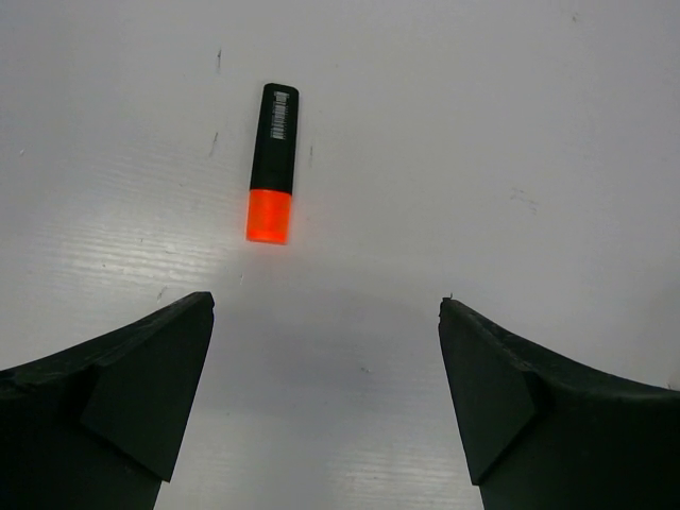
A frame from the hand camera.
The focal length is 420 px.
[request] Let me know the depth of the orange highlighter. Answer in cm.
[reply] About 26.7 centimetres
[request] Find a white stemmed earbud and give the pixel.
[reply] I don't see the white stemmed earbud anywhere in the frame.
